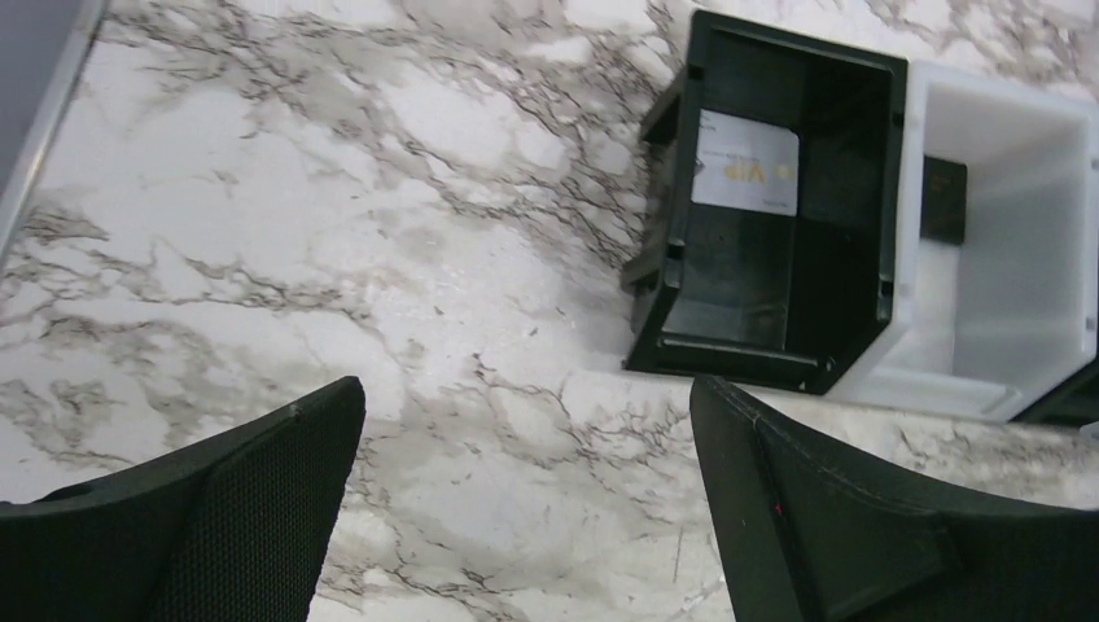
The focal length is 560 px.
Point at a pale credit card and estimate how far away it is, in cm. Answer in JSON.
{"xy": [745, 158], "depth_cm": 35.3}
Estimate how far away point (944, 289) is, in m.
0.371
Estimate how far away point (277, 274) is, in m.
0.308
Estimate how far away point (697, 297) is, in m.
0.343
